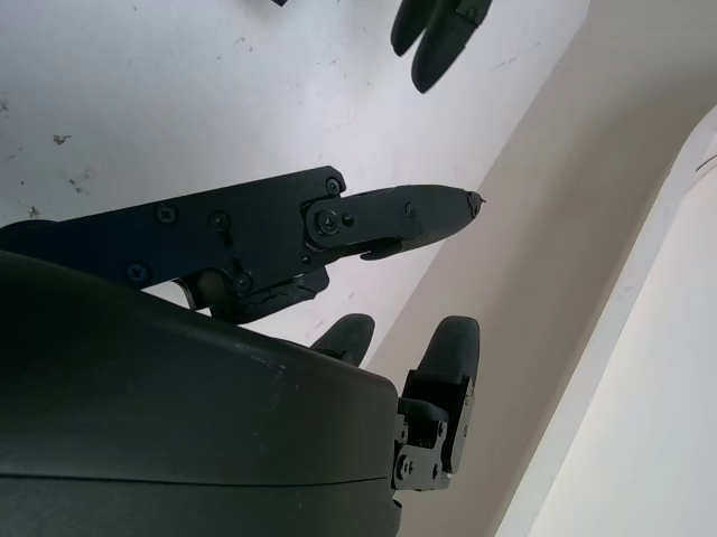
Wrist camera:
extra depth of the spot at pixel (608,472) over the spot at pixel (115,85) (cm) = 40.3
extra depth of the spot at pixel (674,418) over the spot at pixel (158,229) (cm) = 53.5
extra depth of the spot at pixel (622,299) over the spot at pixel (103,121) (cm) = 32.2
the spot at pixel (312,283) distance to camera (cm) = 9.5
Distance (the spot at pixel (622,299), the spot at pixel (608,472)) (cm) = 25.0
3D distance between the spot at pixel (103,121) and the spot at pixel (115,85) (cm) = 1.5
